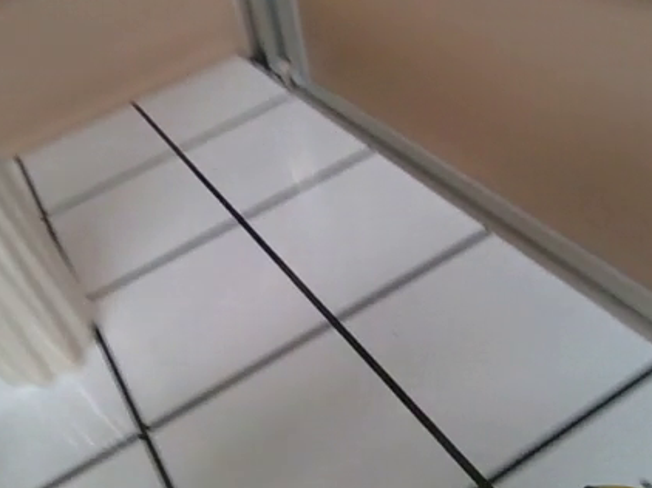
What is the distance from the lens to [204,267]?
32.8 centimetres

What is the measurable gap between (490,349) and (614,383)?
0.047 meters

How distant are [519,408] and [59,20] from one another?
429mm

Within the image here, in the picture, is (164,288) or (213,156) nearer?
(164,288)

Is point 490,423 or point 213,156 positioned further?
point 213,156

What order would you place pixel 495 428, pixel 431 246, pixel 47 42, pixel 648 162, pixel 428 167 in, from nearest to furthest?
pixel 495 428 → pixel 648 162 → pixel 431 246 → pixel 428 167 → pixel 47 42

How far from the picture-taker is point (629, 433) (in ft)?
0.739

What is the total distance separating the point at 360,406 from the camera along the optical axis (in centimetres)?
24.9

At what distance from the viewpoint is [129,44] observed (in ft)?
1.644

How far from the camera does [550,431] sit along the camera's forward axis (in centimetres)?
23.0

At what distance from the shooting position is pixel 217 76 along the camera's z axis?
495 mm

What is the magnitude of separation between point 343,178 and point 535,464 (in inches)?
7.82

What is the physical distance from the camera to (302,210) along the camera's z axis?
1.153 feet

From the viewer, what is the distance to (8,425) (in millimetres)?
267

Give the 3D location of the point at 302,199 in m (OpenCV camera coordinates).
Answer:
(-0.014, -0.025, 0.359)

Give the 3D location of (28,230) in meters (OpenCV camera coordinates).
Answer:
(-0.128, -0.006, 0.251)

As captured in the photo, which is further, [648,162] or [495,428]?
[648,162]

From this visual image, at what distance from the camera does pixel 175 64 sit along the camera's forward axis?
20.92 inches

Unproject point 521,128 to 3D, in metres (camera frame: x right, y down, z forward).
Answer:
(0.102, -0.060, 0.340)

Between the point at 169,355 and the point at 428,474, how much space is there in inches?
5.22

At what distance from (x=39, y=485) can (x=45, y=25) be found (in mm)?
359

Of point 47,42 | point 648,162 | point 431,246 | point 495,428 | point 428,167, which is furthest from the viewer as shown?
point 47,42

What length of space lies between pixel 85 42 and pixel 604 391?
1.444ft
